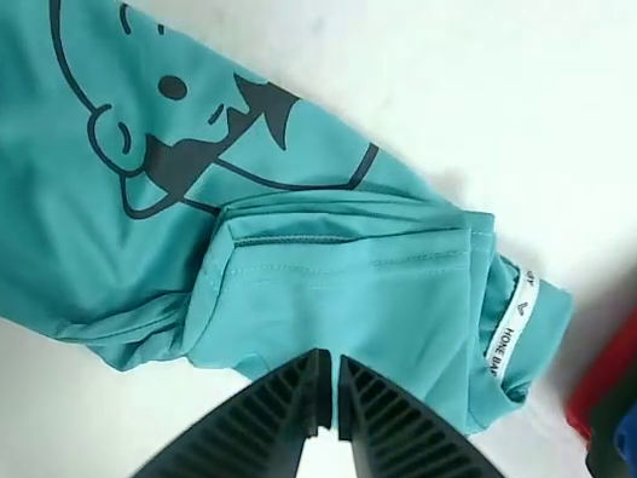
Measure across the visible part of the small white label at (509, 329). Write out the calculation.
True size ~ 4.7 cm
Edge pixels: (493, 373), (532, 273)
Size in pixels = sqrt((532 - 493)**2 + (373 - 273)**2) = 107 px
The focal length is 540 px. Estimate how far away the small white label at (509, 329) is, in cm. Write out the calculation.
Depth = focal length * true size / size in pixels = 540 * 4.7 / 107 = 23.7 cm
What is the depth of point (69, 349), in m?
0.233
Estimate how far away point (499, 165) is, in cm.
24.6
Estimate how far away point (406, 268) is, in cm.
23.4
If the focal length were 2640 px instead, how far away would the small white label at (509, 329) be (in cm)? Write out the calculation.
Depth = focal length * true size / size in pixels = 2640 * 4.7 / 107 = 116.0 cm
